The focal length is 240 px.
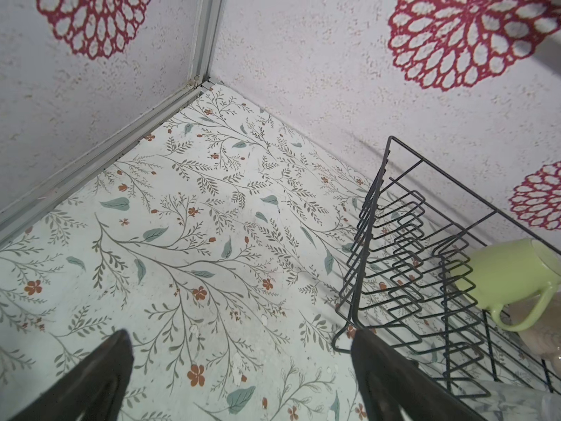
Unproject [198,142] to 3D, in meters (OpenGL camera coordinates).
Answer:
(-0.143, 0.109, -0.389)

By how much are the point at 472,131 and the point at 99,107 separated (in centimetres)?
63.9

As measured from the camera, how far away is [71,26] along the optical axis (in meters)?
0.229

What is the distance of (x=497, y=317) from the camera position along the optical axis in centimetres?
41.9

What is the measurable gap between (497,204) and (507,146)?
129 mm

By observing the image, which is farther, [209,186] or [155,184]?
[209,186]

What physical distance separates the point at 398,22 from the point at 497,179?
345mm

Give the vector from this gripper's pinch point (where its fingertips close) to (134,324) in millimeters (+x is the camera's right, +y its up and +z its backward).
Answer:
(-135, -60, -129)

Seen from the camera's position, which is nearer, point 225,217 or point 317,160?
point 225,217

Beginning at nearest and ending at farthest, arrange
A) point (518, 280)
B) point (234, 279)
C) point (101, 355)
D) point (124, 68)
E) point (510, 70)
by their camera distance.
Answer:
point (101, 355), point (234, 279), point (124, 68), point (518, 280), point (510, 70)

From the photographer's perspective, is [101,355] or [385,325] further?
[385,325]

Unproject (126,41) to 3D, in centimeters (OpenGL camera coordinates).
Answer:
(-22.3, 23.0, -31.0)

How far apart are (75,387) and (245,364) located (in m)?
0.225

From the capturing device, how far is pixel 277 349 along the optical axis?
279mm

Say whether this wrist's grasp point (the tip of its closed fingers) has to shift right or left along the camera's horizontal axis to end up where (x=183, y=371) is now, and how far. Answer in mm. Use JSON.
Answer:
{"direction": "left", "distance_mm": 82}

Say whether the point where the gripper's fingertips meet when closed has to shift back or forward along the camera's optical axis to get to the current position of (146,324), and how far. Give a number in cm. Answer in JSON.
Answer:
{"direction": "forward", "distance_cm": 13.5}

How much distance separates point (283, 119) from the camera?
562mm

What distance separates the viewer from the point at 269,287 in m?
0.314

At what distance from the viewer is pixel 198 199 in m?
0.332

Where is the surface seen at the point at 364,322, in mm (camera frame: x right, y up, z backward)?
(114, -148, -354)

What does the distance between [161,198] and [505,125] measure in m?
0.583

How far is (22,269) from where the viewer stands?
19.8 centimetres

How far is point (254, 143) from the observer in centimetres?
45.1

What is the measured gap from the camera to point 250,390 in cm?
24.6

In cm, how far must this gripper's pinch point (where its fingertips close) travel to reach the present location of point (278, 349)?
21.4

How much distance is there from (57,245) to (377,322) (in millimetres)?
419

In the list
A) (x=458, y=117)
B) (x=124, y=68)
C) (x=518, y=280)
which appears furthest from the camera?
(x=458, y=117)
